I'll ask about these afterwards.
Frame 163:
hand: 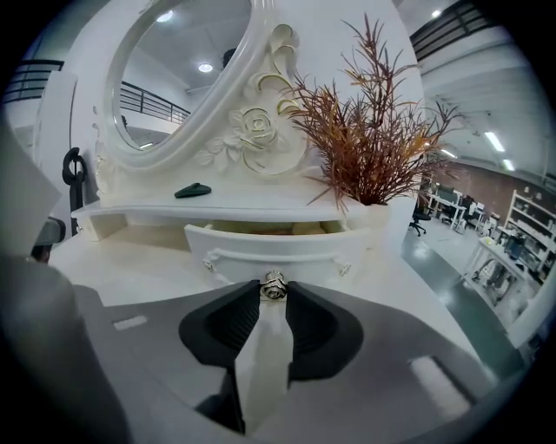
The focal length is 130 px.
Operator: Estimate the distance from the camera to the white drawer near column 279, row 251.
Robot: Roughly 10.8 cm
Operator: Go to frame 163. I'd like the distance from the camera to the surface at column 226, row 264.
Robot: Roughly 11.4 cm
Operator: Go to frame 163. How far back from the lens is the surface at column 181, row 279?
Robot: Roughly 14.1 cm
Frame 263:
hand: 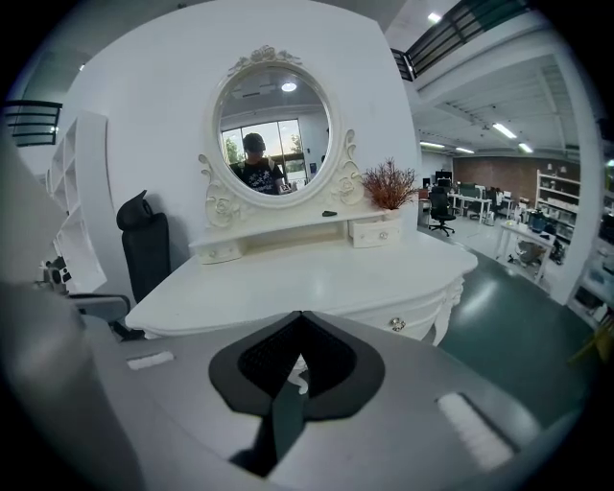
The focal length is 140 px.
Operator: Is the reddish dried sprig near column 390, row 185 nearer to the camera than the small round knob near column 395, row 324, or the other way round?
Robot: The small round knob
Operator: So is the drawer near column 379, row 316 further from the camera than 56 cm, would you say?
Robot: Nope
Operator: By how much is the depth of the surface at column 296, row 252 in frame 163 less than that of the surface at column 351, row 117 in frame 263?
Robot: 35.8 cm
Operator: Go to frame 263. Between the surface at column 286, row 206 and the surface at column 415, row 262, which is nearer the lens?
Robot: The surface at column 415, row 262
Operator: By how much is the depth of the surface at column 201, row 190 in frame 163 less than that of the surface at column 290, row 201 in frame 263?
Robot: 37.5 cm
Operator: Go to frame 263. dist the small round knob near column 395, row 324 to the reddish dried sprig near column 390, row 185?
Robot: Roughly 45.7 cm
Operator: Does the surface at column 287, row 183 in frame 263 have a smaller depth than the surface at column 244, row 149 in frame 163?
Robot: Nope
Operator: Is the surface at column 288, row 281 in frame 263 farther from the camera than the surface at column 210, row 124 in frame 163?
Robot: Yep
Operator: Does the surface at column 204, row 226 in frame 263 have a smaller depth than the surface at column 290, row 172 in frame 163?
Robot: Nope
